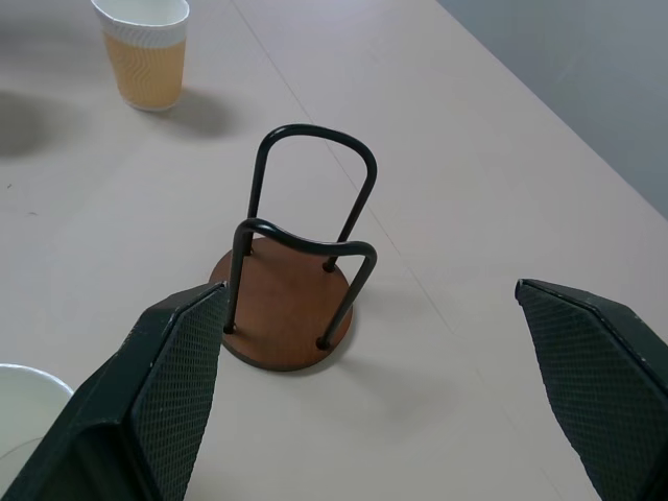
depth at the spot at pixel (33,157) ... 31 cm.
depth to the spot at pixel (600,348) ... 7 cm.
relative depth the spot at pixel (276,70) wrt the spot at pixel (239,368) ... 20 cm.
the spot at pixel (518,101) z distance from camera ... 62 cm.
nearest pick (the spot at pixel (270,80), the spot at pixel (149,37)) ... The spot at pixel (149,37).
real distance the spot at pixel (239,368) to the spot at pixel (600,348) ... 23 cm.
